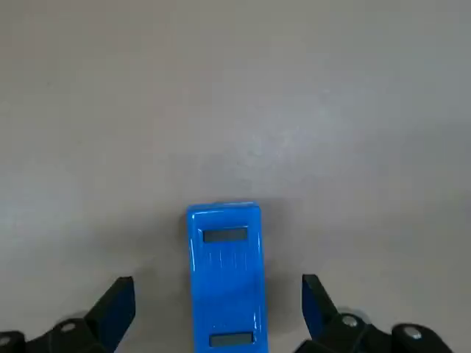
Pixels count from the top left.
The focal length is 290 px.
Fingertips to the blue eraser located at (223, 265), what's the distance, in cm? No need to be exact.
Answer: Approximately 4 cm
